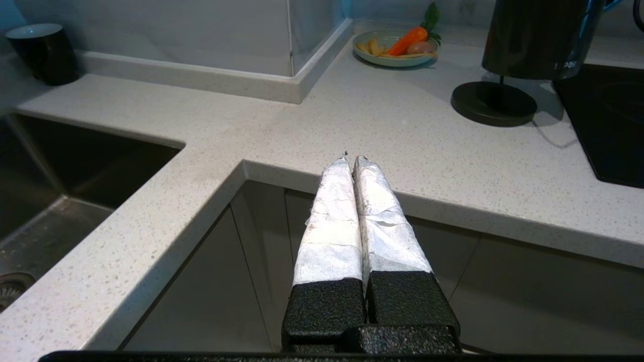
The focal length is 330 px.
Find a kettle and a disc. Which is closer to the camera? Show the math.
Kettle: at (538, 34), depth ≈ 43.3 cm
Disc: at (493, 102), depth ≈ 55.8 cm
Compare the depths: 43.3 < 55.8
Closer to the camera: kettle
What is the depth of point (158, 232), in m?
0.377
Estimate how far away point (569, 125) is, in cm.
52.7
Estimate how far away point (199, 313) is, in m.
0.483
